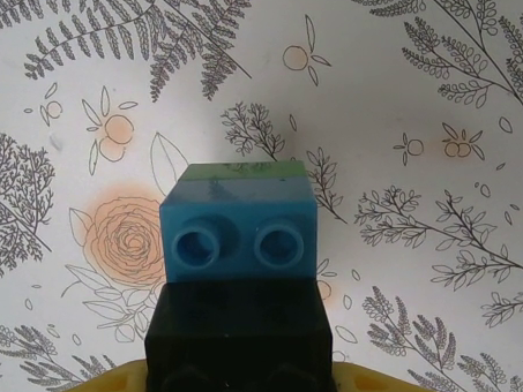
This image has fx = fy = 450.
What width must the gripper clear to close on the small blue brick at (229, 227)? Use mm. Return JSON. Answer: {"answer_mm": 30}
Work out whether the lime-green lego brick at (254, 170) or the small blue brick at (229, 227) is the more distant one. Return JSON. Answer: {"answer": "lime-green lego brick"}
Give an estimate of the distance between the small blue brick at (229, 227) and the lime-green lego brick at (254, 170). Use mm. Return JSON. Answer: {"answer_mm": 32}
